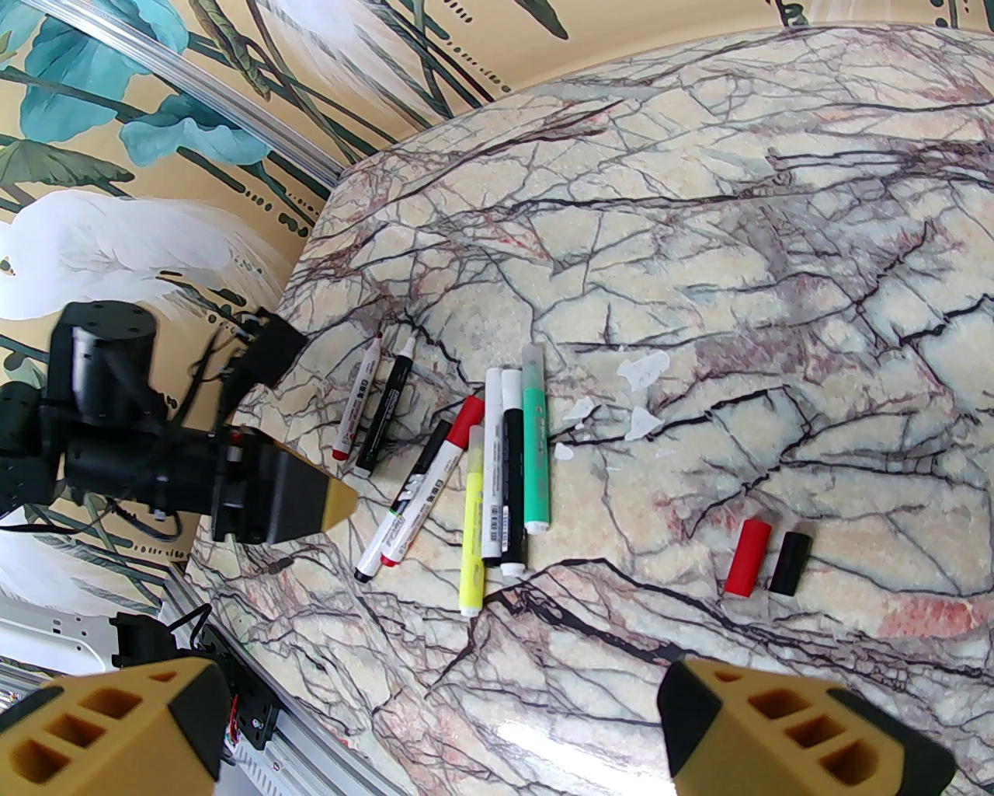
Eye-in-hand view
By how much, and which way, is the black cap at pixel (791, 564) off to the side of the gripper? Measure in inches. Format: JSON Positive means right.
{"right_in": 6.4}
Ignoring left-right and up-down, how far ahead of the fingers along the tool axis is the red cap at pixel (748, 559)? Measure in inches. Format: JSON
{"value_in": 3.8}
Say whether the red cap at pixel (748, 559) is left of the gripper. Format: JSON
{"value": false}
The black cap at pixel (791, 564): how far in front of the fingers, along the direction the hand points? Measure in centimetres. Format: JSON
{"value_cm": 8.3}
